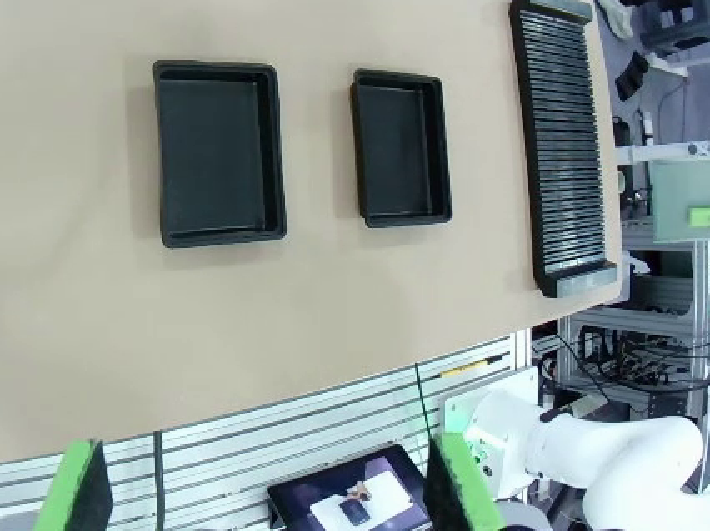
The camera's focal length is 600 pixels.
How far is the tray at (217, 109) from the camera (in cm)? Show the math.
True size ≈ 12.8 cm
Edge pixels: (160, 154), (279, 149)
Apparent size = sqrt((279 - 160)^2 + (154 - 149)^2) = 119 px
Depth = focal length * true size / apparent size = 600 * 12.8 / 119 = 64.5 cm
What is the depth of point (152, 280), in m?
0.615
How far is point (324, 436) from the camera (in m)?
0.879
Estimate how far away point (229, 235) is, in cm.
61.8
